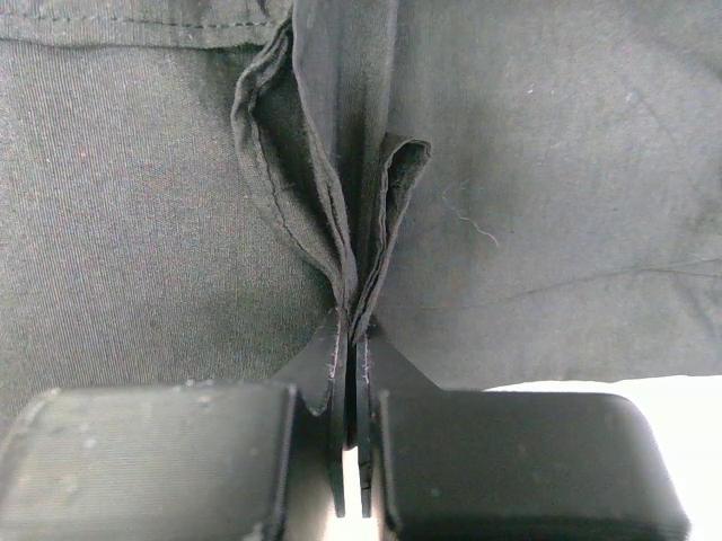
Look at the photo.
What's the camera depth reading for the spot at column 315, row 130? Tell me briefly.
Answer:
Its depth is about 14.3 cm.
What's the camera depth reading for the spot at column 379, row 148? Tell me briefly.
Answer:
Its depth is about 15.8 cm.
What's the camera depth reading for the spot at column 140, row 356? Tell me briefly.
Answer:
Its depth is about 16.3 cm.
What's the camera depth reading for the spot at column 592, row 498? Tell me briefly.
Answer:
Its depth is about 3.3 cm.
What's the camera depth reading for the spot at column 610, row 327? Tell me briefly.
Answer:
Its depth is about 20.8 cm.
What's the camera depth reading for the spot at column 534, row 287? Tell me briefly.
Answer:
Its depth is about 19.1 cm.
